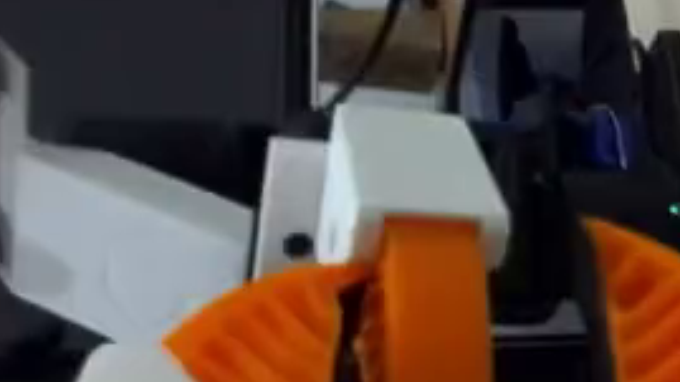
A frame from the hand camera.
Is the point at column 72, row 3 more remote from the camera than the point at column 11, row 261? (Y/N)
Y
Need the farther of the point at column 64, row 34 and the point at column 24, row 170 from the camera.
the point at column 64, row 34
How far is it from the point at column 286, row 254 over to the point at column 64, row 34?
about 2.22 meters
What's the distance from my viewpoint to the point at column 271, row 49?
about 2.35 meters
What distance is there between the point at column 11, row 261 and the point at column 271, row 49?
about 2.07 meters
